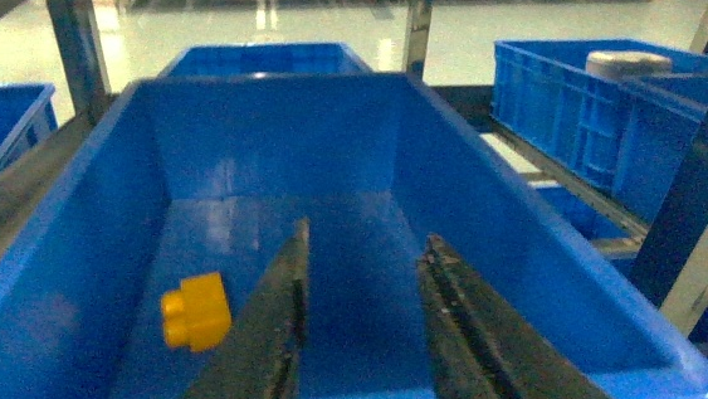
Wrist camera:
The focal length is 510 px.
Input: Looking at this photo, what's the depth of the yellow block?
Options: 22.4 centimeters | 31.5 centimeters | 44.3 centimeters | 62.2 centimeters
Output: 44.3 centimeters
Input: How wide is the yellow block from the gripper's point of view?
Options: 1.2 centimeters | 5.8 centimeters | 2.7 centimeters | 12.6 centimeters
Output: 5.8 centimeters
